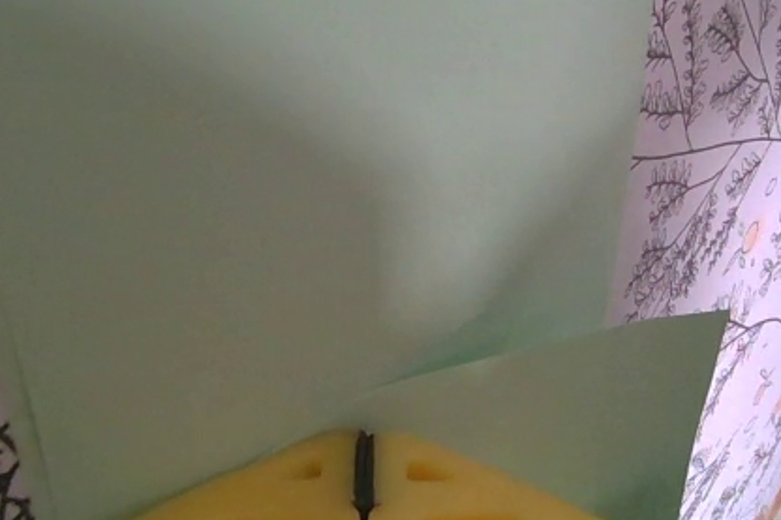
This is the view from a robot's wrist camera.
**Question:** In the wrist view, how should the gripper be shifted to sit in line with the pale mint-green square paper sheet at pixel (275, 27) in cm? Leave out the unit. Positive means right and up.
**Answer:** [-0.8, +5.7]

